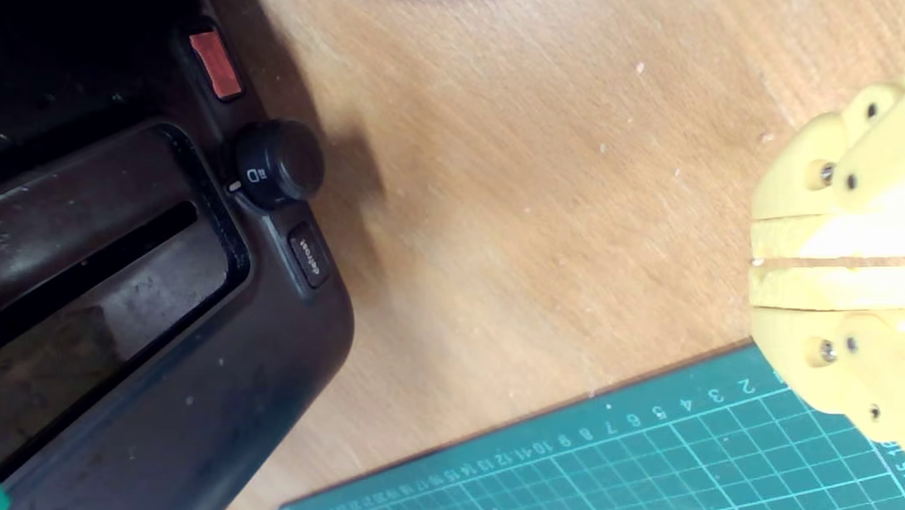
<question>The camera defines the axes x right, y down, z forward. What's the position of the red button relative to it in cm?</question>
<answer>(-8.2, -8.9, 26.2)</answer>
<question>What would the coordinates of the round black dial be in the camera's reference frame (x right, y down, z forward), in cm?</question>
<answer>(-5.3, -4.4, 25.0)</answer>
